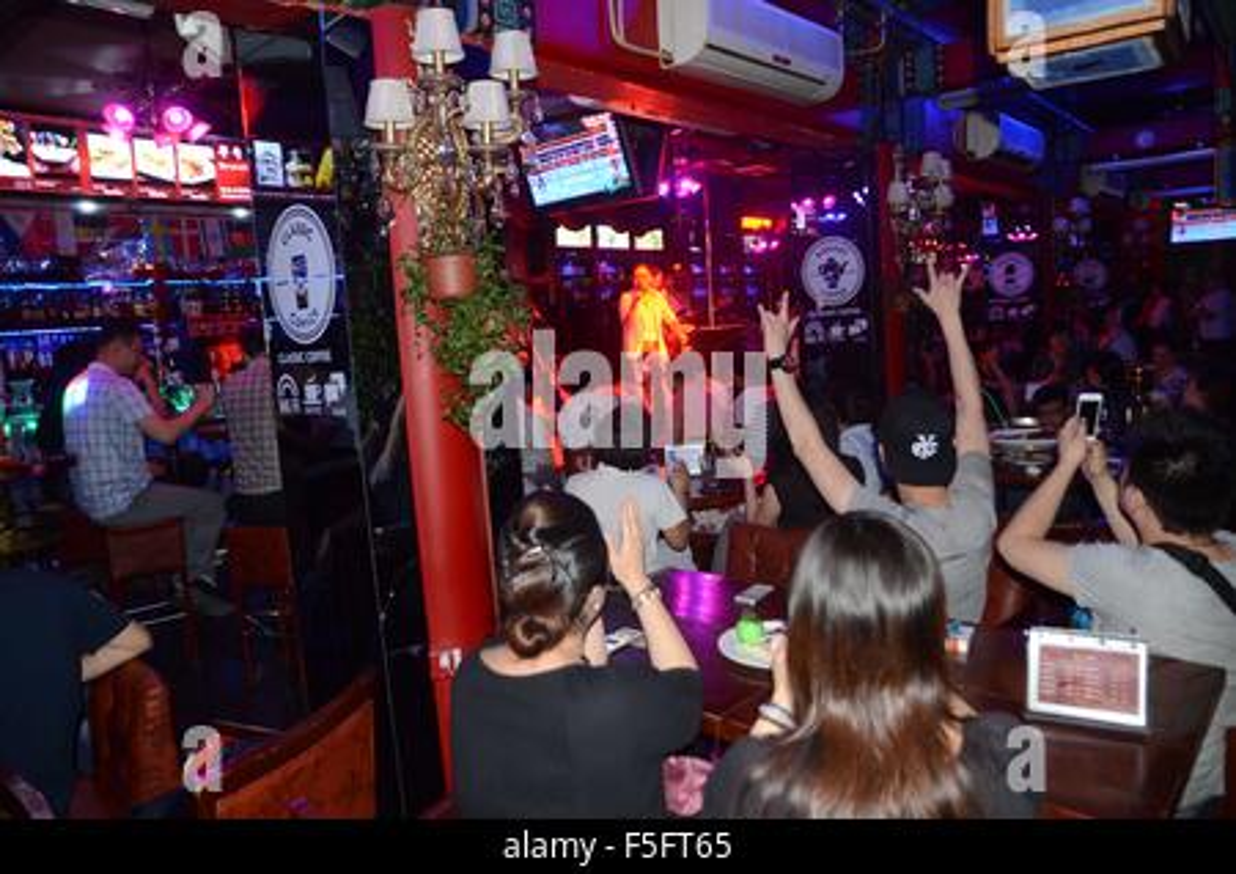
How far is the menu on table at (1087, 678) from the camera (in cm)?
207.8
